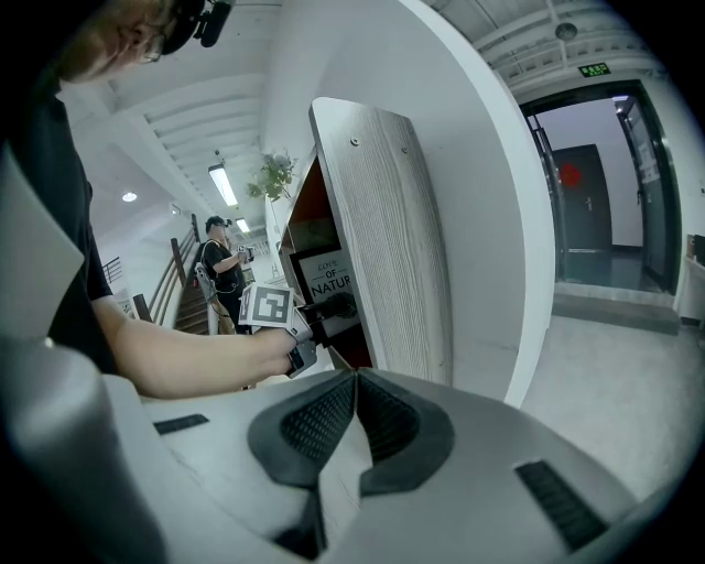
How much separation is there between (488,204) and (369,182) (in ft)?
0.393

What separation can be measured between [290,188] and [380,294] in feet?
1.836

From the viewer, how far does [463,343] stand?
204 mm

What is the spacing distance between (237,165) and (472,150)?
2.957 m

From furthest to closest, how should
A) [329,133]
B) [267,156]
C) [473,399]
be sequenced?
[267,156], [329,133], [473,399]

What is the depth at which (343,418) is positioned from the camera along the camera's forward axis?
87 mm

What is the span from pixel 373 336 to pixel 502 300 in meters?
0.146

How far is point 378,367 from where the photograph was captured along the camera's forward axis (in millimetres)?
153

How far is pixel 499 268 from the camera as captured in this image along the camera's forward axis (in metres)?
0.140

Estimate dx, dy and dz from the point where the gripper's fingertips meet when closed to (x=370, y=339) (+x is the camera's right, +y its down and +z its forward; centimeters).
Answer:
(2.1, -0.2, 4.1)

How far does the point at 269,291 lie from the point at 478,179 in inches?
11.79

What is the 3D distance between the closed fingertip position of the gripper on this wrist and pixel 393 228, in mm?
121

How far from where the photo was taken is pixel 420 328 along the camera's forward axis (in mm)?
176

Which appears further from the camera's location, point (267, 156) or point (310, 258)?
point (267, 156)

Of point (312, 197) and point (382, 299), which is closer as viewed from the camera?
point (382, 299)

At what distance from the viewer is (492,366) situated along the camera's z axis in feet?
0.552

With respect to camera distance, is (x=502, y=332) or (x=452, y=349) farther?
(x=452, y=349)

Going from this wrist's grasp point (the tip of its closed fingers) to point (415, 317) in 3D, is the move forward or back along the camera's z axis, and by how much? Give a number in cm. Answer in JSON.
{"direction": "forward", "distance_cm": 6.4}

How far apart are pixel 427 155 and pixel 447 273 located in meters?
0.147

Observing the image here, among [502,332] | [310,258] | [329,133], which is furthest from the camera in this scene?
[310,258]

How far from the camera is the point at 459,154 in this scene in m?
0.131

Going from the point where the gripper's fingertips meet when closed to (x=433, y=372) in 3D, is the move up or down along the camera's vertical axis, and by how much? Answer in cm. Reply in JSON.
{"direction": "down", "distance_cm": 6.8}

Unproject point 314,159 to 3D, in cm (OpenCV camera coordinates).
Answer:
(-3.7, -11.3, 12.7)

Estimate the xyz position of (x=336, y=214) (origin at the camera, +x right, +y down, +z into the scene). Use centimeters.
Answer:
(-1.5, -5.7, 12.8)

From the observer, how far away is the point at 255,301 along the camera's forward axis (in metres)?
0.222

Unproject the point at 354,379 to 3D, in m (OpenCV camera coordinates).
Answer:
(-0.001, 0.060, 0.098)

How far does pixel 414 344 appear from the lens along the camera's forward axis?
17.4 cm
